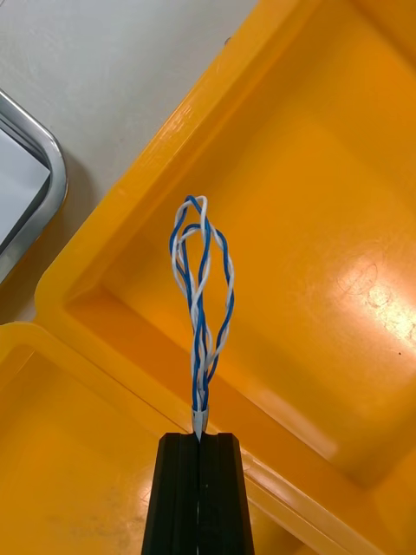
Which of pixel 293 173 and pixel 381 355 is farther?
pixel 381 355

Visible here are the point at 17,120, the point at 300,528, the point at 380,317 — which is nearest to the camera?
the point at 17,120

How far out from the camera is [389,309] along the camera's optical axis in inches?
10.68

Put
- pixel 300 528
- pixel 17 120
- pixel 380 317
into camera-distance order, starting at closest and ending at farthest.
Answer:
pixel 17 120, pixel 300 528, pixel 380 317

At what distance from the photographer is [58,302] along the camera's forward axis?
19.8 cm

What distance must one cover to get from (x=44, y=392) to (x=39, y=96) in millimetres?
225

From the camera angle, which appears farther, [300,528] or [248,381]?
[248,381]

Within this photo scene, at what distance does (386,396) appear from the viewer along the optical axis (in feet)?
0.94

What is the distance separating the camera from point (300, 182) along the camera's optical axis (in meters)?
0.25

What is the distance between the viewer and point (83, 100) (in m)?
0.24

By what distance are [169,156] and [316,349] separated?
0.19 m

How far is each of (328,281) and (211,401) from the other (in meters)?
0.13

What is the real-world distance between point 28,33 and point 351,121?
234mm

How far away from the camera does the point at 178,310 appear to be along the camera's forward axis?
10.59 inches

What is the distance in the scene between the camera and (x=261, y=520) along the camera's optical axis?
0.31m

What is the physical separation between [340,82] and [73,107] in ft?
0.62

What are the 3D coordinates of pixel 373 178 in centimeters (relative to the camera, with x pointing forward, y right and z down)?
(25.3, 12.8, -7.4)

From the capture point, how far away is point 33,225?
223 mm

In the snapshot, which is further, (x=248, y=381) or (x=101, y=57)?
(x=248, y=381)

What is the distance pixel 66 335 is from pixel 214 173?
0.15m

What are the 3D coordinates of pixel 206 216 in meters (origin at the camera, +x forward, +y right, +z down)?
(0.256, 0.005, -0.045)

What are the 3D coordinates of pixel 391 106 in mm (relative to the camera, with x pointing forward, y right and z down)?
(244, 138, -123)

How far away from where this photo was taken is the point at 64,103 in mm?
240
